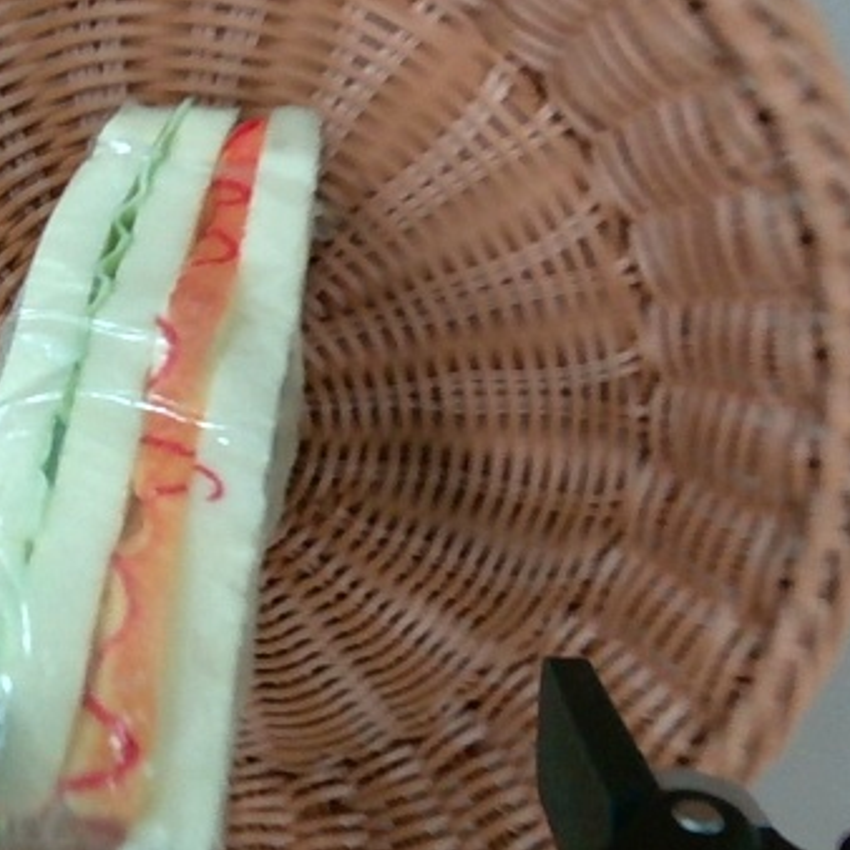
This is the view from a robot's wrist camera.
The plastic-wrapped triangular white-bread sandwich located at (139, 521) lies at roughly 5.9 inches from the camera.
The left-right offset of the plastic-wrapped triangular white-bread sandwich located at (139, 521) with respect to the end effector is 0.7 inches to the left.
